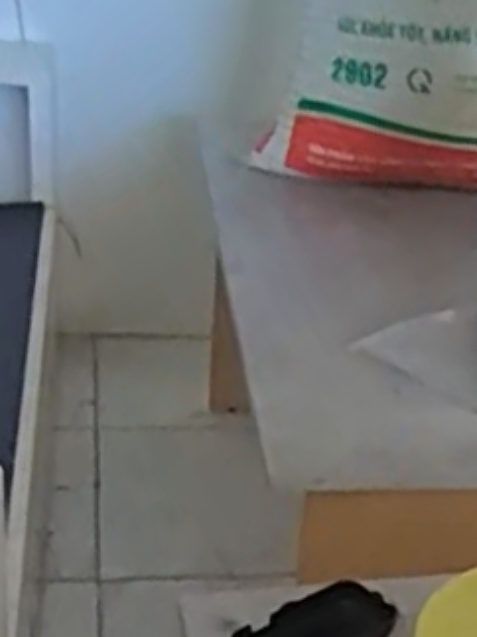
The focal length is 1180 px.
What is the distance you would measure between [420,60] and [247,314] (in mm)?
470

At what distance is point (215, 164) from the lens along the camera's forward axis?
64.73 inches

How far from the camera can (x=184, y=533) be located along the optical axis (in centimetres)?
213.6

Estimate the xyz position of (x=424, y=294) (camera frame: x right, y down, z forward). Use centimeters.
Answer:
(19.5, -2.4, 123.7)

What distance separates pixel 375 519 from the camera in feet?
3.246

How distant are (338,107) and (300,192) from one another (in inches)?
4.65

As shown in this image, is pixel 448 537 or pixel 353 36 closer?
pixel 448 537

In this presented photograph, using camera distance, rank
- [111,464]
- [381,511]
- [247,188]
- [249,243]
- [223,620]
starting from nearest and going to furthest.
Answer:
[223,620] → [381,511] → [249,243] → [247,188] → [111,464]

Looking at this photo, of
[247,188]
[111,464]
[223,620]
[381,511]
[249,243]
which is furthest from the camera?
[111,464]

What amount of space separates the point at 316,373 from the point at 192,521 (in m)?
1.080

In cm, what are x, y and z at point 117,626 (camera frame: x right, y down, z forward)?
(-15.6, 39.4, 149.7)

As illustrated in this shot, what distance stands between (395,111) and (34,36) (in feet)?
2.937

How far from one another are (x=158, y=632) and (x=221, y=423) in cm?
58.3

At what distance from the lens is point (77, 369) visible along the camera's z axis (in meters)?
2.078

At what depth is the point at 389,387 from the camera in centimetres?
110.7

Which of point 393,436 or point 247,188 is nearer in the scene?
point 393,436

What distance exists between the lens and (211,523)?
2.129 metres

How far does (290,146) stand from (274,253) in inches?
11.01

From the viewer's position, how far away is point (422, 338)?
1.175m

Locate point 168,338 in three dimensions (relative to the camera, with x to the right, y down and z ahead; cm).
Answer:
(-12.6, 3.8, 216.7)

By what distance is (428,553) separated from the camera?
3.252 feet

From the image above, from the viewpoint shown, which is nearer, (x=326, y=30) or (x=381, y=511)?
(x=381, y=511)

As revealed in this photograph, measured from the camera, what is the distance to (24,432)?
1.330m
